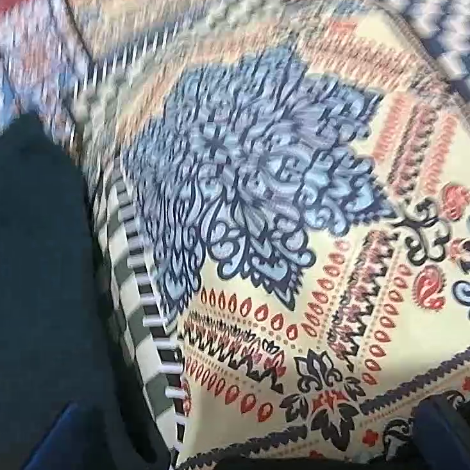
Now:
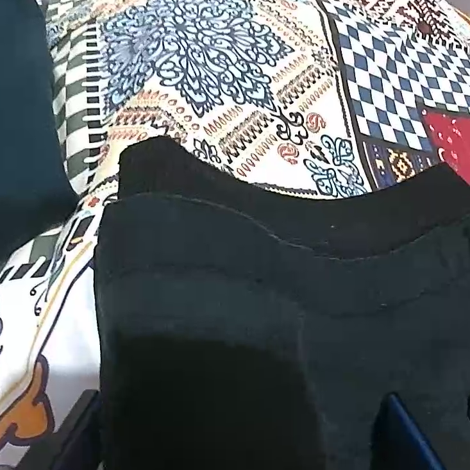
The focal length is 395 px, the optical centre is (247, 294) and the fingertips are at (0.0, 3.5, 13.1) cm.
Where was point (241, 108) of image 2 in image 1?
[346, 241]
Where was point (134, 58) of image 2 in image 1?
[169, 215]
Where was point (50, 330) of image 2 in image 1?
out of view
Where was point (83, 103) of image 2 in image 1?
[137, 297]
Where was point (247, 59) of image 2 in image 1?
[327, 146]
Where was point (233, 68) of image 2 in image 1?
[311, 174]
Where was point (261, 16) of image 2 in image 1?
[318, 60]
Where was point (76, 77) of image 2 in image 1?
[119, 252]
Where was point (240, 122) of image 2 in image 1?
[350, 274]
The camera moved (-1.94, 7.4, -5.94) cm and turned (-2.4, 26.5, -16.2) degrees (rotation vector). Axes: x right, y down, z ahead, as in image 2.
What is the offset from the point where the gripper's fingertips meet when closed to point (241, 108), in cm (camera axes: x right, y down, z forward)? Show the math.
Same point in image 1: (346, 241)
Lens distortion: too large to triangulate
Estimated depth ≈ 18.6 cm
Right of the camera ≈ -0.3 cm
Down from the camera ≈ -9.5 cm
Offset = (right, down, depth) - fingertips = (-0.3, -9.5, 18.6) - (0.0, 3.5, 13.1) = (-0.3, -13.0, 5.5) cm
Would the fingertips close on that exact spot? no
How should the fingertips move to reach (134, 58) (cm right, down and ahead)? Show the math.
Same point in image 1: (169, 215)
Lens distortion: too large to triangulate
Estimated depth ≈ 17.7 cm
Right of the camera ≈ -6.0 cm
Down from the camera ≈ -12.6 cm
Offset = (right, down, depth) - fingertips = (-6.0, -12.6, 17.7) - (0.0, 3.5, 13.1) = (-6.0, -16.1, 4.6) cm
Would the fingertips close on that exact spot? no
